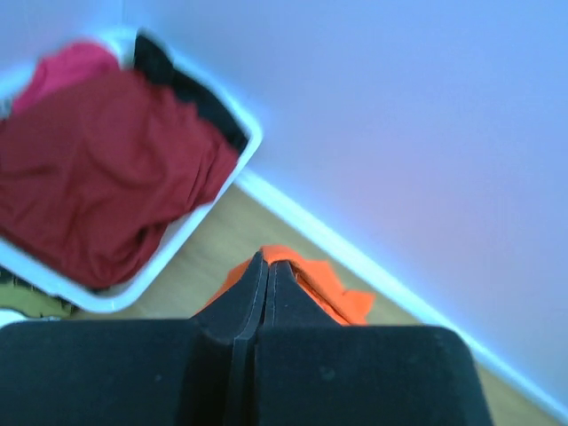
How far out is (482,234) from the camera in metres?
0.508

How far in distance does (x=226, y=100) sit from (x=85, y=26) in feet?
0.667

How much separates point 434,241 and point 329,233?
0.595ft

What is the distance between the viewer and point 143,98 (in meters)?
0.452

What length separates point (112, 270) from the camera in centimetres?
38.6

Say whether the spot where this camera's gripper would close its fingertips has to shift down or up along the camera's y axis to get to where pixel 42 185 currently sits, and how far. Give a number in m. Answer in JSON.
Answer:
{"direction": "up", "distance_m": 0.053}

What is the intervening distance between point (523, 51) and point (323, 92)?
21.8cm

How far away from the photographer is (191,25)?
466 mm

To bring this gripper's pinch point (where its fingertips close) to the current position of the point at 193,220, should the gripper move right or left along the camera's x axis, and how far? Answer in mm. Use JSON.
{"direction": "left", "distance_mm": 106}

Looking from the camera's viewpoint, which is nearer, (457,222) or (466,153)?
(466,153)

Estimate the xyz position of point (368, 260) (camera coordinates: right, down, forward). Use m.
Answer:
(0.156, 0.082, 0.657)

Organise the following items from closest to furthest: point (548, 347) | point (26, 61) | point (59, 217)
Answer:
point (59, 217) → point (26, 61) → point (548, 347)

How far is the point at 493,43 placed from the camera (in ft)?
1.109

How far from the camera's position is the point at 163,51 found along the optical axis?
0.485 meters

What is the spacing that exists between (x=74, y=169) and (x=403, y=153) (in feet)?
1.316

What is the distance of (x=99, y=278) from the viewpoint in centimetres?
38.1

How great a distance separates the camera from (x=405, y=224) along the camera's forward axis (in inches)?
22.03

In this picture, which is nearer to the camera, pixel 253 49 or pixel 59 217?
pixel 59 217

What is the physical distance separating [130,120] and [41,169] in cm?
11.3

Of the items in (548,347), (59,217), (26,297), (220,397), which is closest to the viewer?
(220,397)

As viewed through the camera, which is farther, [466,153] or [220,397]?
[466,153]

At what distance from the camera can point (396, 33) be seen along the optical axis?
1.206 ft

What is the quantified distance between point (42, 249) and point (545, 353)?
818 millimetres

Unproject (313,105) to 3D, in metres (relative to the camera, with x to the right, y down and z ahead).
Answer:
(0.037, -0.153, 0.475)

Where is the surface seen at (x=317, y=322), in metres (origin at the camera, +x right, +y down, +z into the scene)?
(0.007, 0.023, 0.077)

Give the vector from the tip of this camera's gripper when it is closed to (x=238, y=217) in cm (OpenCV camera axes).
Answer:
(-7.3, -1.8, 42.5)

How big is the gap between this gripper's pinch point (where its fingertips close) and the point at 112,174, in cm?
30.6
